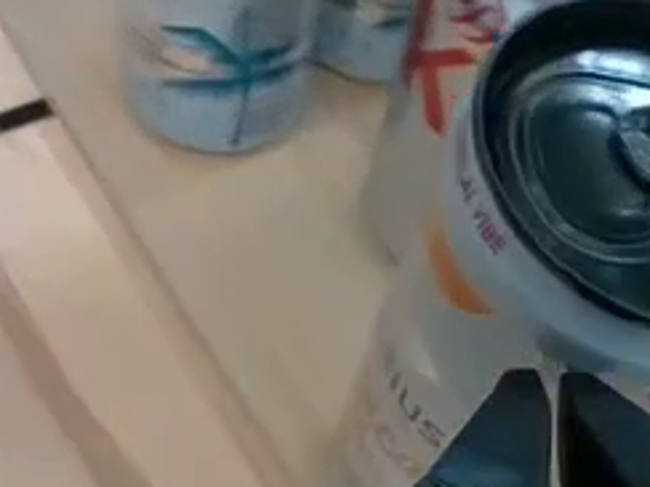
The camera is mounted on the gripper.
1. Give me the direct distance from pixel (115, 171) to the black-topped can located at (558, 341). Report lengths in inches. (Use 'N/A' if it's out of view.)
Roughly 7.6 inches in a straight line.
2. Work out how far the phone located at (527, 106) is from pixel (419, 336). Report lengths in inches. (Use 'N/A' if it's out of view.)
N/A
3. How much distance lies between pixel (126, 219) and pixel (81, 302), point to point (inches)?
Around 6.1 inches, point to point.
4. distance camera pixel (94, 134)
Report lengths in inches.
Looks like 11.3 inches.
